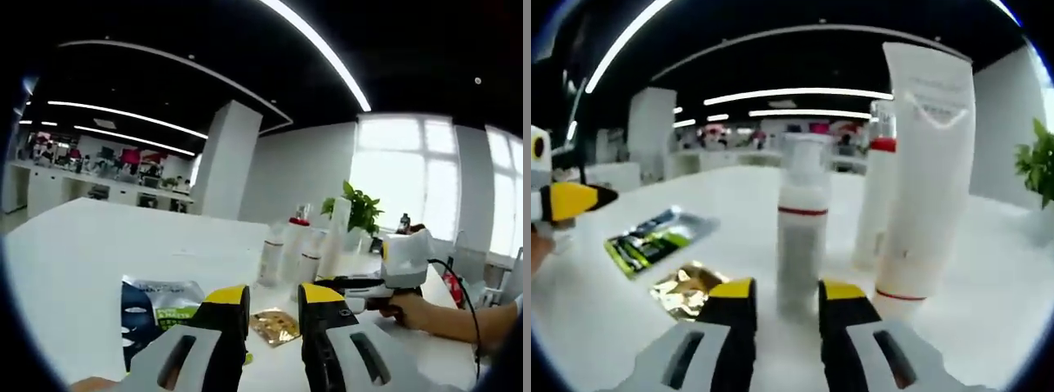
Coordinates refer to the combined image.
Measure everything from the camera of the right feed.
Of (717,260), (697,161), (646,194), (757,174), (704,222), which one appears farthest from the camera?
(697,161)

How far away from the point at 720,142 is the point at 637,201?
4156 mm

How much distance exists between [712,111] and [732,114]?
1.685 ft

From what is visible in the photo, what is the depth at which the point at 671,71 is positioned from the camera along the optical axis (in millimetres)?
2575

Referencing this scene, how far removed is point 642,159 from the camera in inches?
109.49

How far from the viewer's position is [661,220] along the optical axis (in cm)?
25.3

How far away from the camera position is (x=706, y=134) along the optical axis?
395.3cm

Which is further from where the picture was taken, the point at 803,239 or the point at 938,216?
the point at 803,239

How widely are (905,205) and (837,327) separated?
7.0 centimetres

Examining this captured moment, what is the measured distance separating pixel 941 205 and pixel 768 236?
21.0cm

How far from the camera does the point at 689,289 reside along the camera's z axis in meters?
0.131

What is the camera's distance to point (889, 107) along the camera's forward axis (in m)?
0.143

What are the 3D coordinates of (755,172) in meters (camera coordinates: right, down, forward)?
(-0.165, -0.108, 0.800)

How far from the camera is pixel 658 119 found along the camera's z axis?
2.940 m

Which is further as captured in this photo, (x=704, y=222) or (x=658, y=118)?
(x=658, y=118)

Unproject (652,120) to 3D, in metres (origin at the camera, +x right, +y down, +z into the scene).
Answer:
(-2.943, -1.623, 2.829)

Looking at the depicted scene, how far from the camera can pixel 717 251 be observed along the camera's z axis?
198 mm
